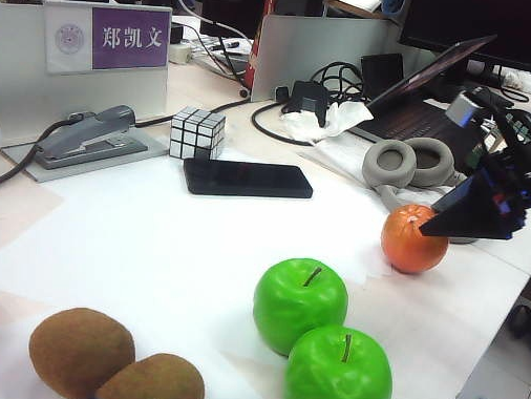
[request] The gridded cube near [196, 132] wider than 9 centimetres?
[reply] No.
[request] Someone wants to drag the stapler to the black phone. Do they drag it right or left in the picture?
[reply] Right.
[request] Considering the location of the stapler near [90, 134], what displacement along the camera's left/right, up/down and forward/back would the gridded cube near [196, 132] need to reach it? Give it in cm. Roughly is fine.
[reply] 11 centimetres left, then 1 centimetre down, then 6 centimetres back.
